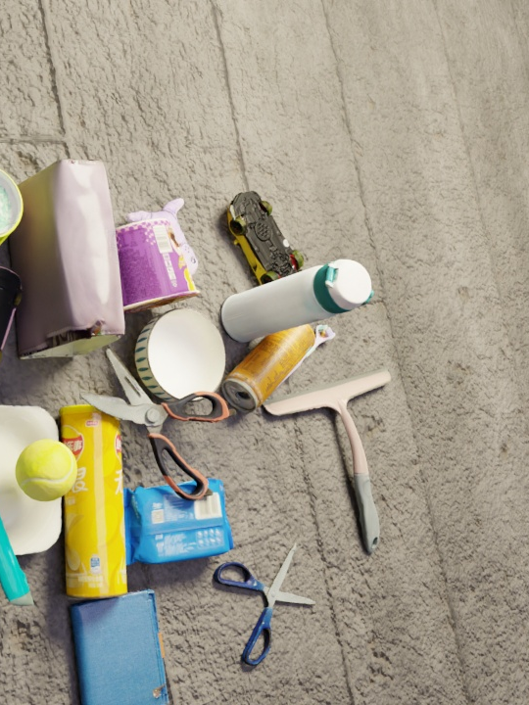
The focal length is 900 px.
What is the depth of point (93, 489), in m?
0.98
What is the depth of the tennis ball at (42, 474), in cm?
95.5
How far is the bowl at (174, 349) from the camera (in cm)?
110.8
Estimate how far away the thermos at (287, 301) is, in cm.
112.5
